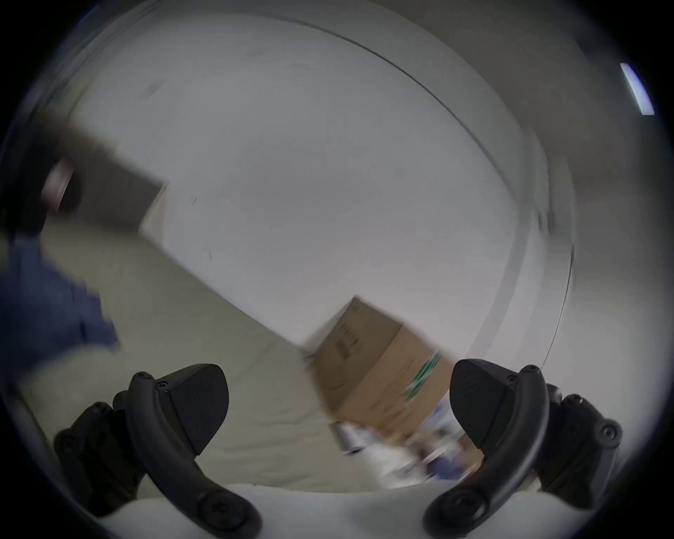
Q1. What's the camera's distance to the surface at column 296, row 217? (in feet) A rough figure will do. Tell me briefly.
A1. Approximately 4ft.

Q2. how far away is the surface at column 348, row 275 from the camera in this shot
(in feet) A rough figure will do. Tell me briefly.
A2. It's roughly 4ft from the lens.

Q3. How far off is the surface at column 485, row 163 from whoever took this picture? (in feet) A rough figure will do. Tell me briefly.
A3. Roughly 6ft.

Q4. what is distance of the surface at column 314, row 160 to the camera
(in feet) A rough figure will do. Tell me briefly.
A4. Around 4ft.

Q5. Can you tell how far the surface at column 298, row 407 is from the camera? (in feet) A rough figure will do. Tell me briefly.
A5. The camera is 2ft from the surface at column 298, row 407.

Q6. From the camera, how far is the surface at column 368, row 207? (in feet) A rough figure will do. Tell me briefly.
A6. 4ft, roughly.

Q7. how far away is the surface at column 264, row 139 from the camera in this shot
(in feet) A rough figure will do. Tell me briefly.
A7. About 4ft from the camera.

